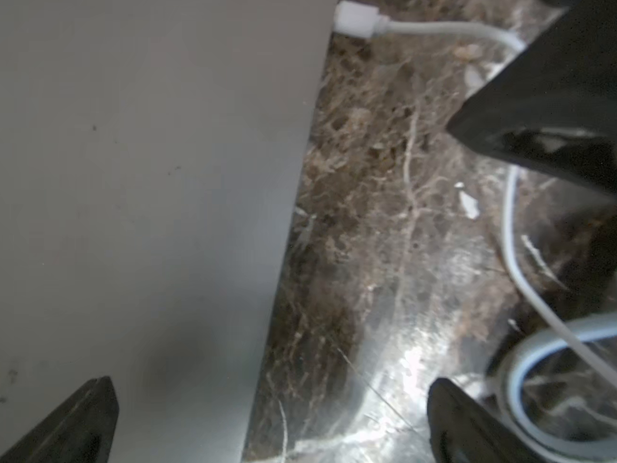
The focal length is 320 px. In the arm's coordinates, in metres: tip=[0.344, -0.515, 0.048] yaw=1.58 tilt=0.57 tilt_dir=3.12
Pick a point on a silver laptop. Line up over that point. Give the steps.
Silver laptop: pixel (68, 89)
Going straight down, the gripper lands at: (267, 372)
Gap right in the image ~ -0.072 m
Gap up in the image ~ 0.095 m
Image right, in the arm's axes = (cos(yaw), sin(yaw)) = (cos(1.58), sin(1.58)) = (-0.009, 1.000)
Image up, in the arm's axes = (-sin(yaw), cos(yaw)) = (-1.000, -0.009)
Move = gap right * image right + gap up * image up = -0.072 * (-0.009, 1.000) + 0.095 * (-1.000, -0.009) = (-0.094, -0.073) m
Target = tip + move = (0.344, -0.515) + (-0.094, -0.073) = (0.250, -0.588) m
Length of the move = sqrt((-0.094)**2 + (-0.073)**2) = 0.119 m
Lined up already (within 0.02 m)? 0.119 >= 0.02, so no
